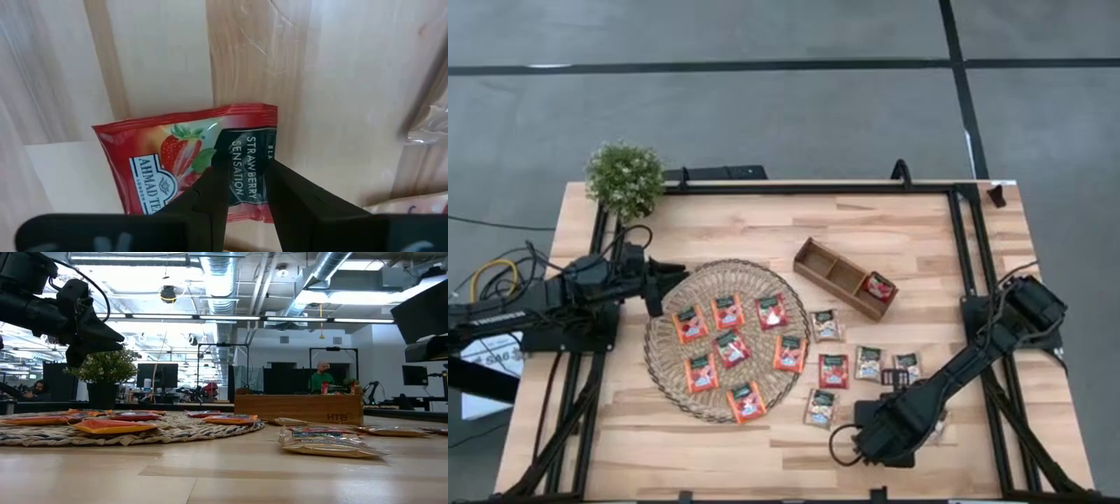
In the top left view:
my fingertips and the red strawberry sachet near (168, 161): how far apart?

Approximately 3.7 centimeters

